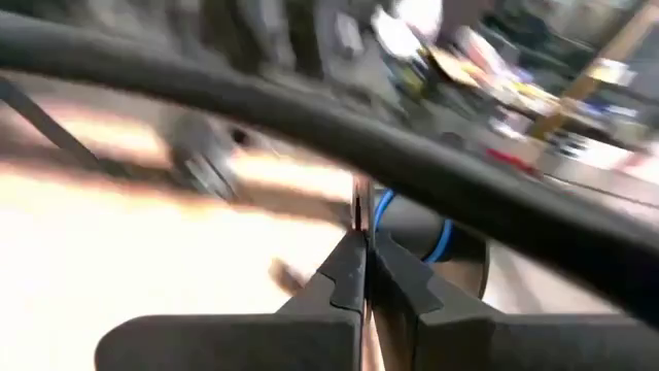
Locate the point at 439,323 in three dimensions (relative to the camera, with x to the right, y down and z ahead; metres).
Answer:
(0.016, 0.022, 0.053)

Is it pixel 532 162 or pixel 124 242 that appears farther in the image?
pixel 532 162

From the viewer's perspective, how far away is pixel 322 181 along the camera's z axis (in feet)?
2.75

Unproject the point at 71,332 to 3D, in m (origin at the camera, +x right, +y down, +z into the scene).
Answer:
(-0.348, 0.192, 0.433)

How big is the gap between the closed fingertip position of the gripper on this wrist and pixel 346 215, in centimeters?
65.6

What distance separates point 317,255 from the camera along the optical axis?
26.25 inches

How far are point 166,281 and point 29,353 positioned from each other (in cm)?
16.9

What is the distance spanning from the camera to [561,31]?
3.37 metres

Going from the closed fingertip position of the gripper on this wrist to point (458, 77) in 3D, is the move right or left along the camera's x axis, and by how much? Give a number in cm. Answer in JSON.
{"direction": "right", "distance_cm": 72.7}

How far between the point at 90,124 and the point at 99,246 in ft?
1.13

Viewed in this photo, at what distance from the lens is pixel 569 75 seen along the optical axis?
3506 millimetres

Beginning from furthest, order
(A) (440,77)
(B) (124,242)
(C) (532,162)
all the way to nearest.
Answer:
(C) (532,162) > (A) (440,77) > (B) (124,242)

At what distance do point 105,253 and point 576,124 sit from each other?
8.807 feet

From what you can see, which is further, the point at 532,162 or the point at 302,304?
the point at 532,162

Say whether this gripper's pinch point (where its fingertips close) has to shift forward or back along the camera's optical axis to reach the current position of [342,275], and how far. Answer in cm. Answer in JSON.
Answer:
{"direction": "back", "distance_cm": 3.6}

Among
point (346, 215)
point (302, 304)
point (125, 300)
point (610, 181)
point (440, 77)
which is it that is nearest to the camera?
point (302, 304)

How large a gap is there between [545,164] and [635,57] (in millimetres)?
1446

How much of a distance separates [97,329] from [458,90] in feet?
6.74

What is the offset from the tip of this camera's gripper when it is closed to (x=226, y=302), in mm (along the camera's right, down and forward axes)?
(-187, 167, 422)

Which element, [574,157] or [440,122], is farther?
[574,157]

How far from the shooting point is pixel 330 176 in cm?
86.8

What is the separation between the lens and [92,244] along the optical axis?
529 millimetres

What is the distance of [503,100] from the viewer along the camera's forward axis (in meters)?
2.07

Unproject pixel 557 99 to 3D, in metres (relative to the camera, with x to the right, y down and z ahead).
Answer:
(1.487, -0.584, 2.212)

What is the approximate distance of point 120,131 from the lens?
2.416ft

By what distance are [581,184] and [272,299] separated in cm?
388.0

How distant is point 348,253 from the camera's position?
0.09m
